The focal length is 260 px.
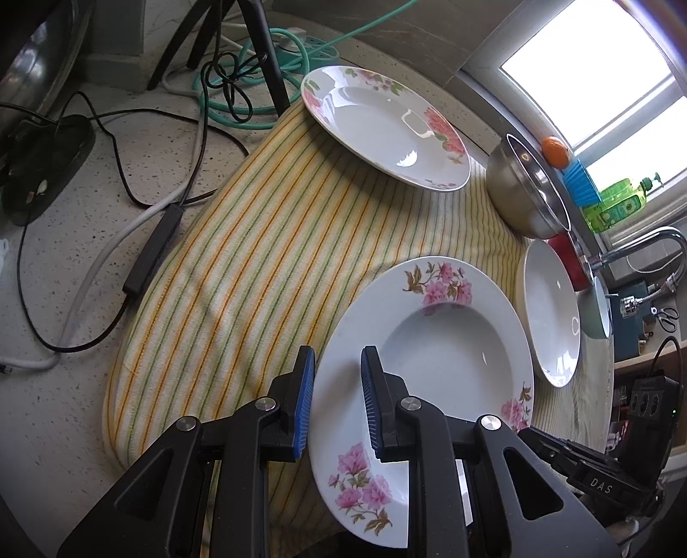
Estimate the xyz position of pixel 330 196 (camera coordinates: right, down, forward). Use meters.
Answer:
(-0.006, -0.063, 0.182)

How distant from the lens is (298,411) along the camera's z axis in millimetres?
76

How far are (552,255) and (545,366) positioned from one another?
0.473ft

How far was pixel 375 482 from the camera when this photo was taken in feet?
0.354

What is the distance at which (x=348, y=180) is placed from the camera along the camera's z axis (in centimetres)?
19.2

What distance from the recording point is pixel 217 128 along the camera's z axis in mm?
201

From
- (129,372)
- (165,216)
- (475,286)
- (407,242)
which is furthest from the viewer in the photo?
(407,242)

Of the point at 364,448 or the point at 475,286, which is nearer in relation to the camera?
the point at 364,448

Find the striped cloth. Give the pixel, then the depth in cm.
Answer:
(266, 240), 15.7 cm

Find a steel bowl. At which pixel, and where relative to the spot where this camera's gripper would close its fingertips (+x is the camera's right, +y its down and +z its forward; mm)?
(528, 188), offset (197, -135, 79)

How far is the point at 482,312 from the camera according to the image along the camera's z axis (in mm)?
167

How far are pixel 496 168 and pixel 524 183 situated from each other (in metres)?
0.045

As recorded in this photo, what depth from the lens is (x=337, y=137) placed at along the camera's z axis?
158 millimetres

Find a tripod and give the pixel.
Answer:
(264, 53)

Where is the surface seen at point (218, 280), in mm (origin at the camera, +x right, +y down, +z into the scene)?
(-67, -3, 136)

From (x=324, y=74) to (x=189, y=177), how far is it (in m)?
0.156

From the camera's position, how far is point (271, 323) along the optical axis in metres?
0.143

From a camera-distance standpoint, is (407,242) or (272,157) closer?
(272,157)

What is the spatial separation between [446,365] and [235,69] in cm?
27.7

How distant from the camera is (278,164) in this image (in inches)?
6.81
